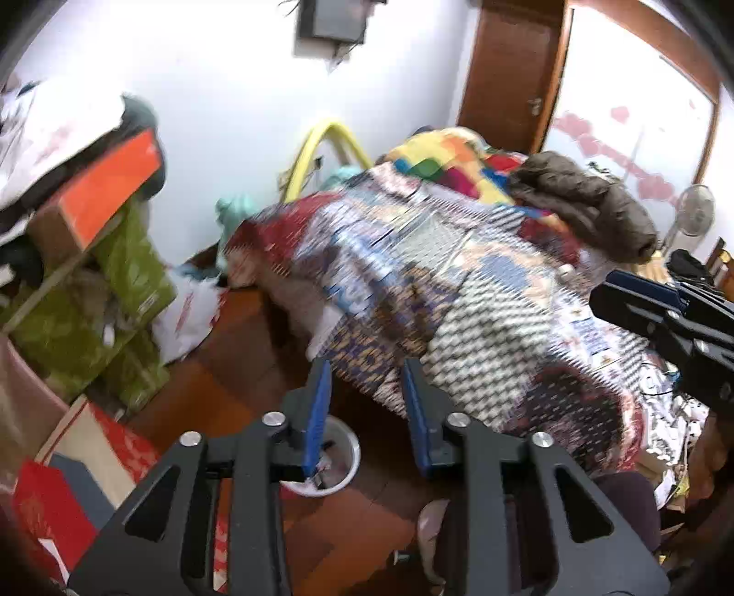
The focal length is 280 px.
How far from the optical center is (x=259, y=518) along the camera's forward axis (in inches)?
1.67

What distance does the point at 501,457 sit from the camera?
0.202ft

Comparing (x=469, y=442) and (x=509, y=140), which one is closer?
(x=469, y=442)

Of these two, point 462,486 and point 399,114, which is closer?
point 462,486

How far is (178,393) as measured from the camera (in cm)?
70.5

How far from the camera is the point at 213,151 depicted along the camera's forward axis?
2.840ft

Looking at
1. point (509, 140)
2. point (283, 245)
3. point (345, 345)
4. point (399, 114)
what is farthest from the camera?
point (509, 140)

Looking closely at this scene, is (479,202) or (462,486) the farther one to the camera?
(479,202)

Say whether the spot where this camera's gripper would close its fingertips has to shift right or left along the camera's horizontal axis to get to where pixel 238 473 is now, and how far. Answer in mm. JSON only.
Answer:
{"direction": "left", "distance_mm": 32}

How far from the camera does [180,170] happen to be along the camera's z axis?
2.592 ft

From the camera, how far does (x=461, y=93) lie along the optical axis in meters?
2.299

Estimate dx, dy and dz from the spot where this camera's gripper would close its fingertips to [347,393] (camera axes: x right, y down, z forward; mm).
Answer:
(-59, 258, 681)

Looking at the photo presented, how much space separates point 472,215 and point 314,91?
38.82 inches

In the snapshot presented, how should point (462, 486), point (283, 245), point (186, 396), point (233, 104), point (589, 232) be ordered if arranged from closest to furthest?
1. point (462, 486)
2. point (283, 245)
3. point (589, 232)
4. point (186, 396)
5. point (233, 104)

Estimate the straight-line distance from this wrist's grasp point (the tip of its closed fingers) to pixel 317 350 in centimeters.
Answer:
35.9

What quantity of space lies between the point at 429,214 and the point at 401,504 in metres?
0.740

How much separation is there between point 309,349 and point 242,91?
1021 mm

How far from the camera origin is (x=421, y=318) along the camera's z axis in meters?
0.466

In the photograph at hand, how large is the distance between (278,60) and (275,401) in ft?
4.253

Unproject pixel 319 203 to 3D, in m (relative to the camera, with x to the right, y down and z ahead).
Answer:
(-0.097, -0.187, 0.546)

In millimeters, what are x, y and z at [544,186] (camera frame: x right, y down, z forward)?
(573, -353, 732)

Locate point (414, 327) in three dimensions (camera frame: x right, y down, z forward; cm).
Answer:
(8.0, 5.4, 47.5)

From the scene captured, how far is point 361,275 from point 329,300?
0.221 feet

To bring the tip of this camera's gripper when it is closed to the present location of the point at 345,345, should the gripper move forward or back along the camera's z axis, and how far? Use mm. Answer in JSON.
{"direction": "forward", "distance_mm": 355}

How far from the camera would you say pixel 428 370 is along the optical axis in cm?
44.7

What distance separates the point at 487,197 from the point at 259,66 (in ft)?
3.316

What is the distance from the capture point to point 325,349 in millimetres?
479
